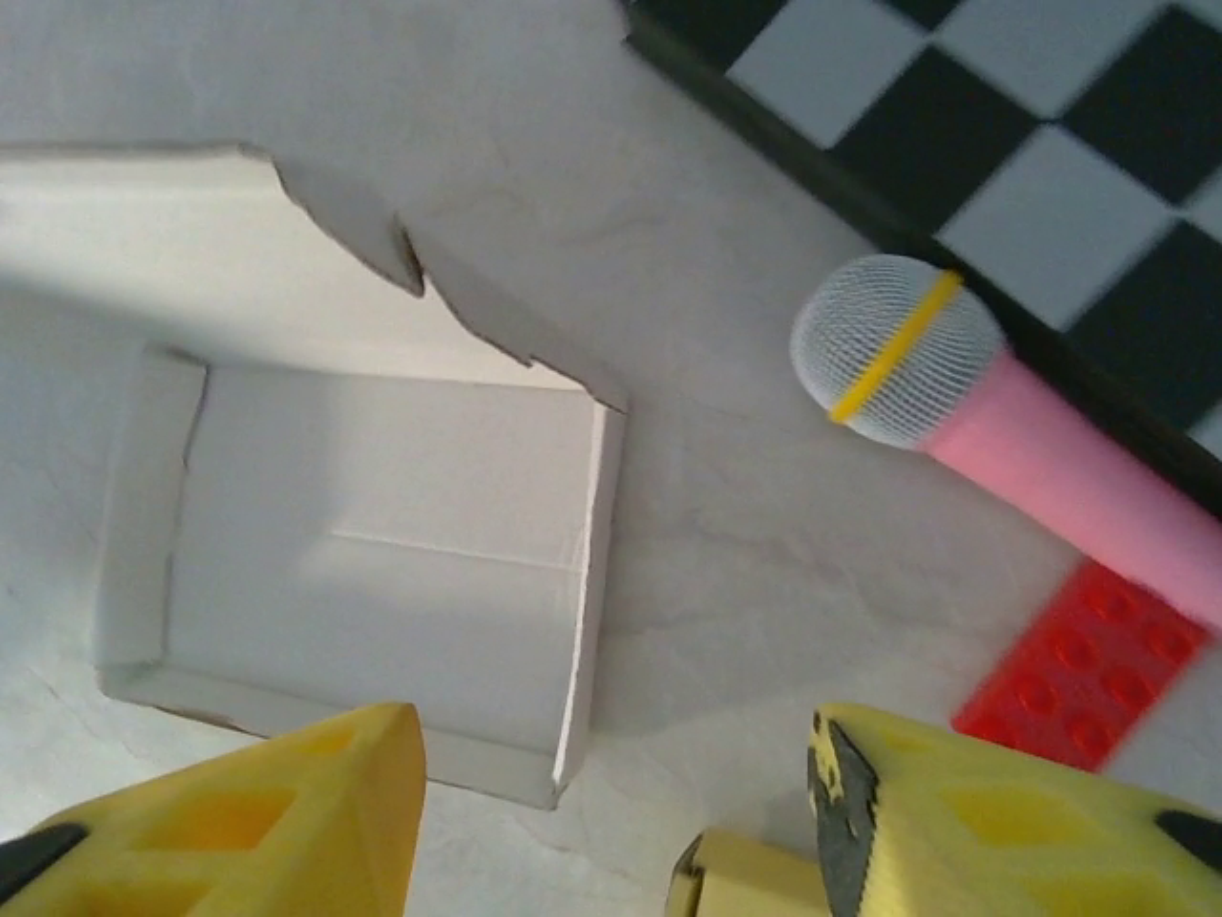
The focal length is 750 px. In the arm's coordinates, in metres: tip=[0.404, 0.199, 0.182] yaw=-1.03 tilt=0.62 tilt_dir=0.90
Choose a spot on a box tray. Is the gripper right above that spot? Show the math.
Box tray: at (363, 554)
Where the gripper would land: (733, 618)
Offset right in the picture ≈ -0.143 m
Offset up in the picture ≈ 0.022 m
Picture right, in the arm's axes = (cos(yaw), sin(yaw)) = (cos(-1.03), sin(-1.03)) = (0.515, -0.857)
Picture up, in the arm's axes = (-sin(yaw), cos(yaw)) = (0.857, 0.515)
Move = offset right * picture right + offset up * picture up = -0.143 * (0.515, -0.857) + 0.022 * (0.857, 0.515) = (-0.055, 0.134) m
New position = tip + move = (0.404, 0.199) + (-0.055, 0.134) = (0.349, 0.333) m
Length of the move = sqrt((-0.055)^2 + 0.134^2) = 0.145 m
Lined up (within 0.02 m)? 0.145 >= 0.02, so no
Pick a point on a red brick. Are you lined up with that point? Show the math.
Red brick: at (1070, 669)
Where the gripper would land: (733, 618)
Offset right in the picture ≈ 0.093 m
Offset up in the picture ≈ -0.012 m
Picture right, in the arm's axes = (cos(yaw), sin(yaw)) = (cos(-1.03), sin(-1.03)) = (0.515, -0.857)
Picture up, in the arm's axes = (-sin(yaw), cos(yaw)) = (0.857, 0.515)
Move = offset right * picture right + offset up * picture up = 0.093 * (0.515, -0.857) + (-0.012) * (0.857, 0.515) = (0.038, -0.086) m
New position = tip + move = (0.404, 0.199) + (0.038, -0.086) = (0.442, 0.113) m
Length of the move = sqrt(0.038^2 + (-0.086)^2) = 0.094 m
Lined up (within 0.02 m)? 0.094 >= 0.02, so no
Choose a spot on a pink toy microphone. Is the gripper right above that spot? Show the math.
Pink toy microphone: at (993, 411)
Where the gripper would land: (733, 618)
Offset right in the picture ≈ 0.074 m
Offset up in the picture ≈ 0.058 m
Picture right, in the arm's axes = (cos(yaw), sin(yaw)) = (cos(-1.03), sin(-1.03)) = (0.515, -0.857)
Picture up, in the arm's axes = (-sin(yaw), cos(yaw)) = (0.857, 0.515)
Move = offset right * picture right + offset up * picture up = 0.074 * (0.515, -0.857) + 0.058 * (0.857, 0.515) = (0.088, -0.034) m
New position = tip + move = (0.404, 0.199) + (0.088, -0.034) = (0.492, 0.165) m
Length of the move = sqrt(0.088^2 + (-0.034)^2) = 0.094 m
Lined up (within 0.02 m)? 0.094 >= 0.02, so no
